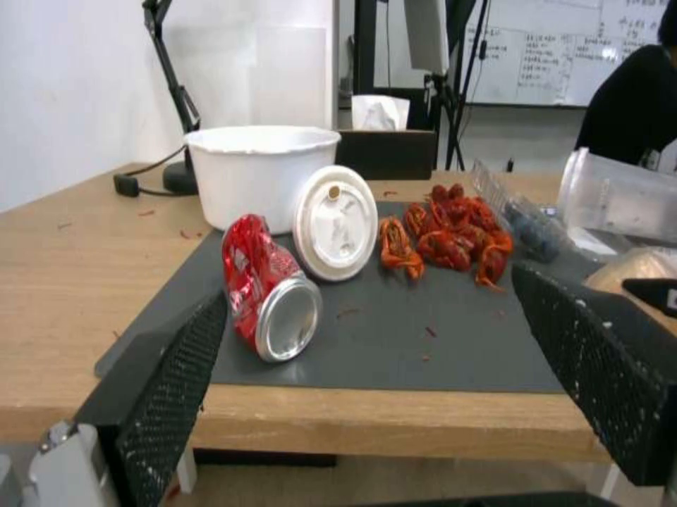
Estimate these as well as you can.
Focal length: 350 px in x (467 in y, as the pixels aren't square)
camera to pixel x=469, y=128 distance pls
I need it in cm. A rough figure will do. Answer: 270 cm
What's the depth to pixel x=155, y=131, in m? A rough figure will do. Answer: 0.82 m
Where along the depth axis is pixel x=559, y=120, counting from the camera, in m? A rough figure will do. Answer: 2.67 m
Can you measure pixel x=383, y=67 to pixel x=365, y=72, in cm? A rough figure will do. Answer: 180 cm
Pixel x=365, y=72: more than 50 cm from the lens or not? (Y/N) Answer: Y
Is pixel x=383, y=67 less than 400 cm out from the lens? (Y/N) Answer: Y
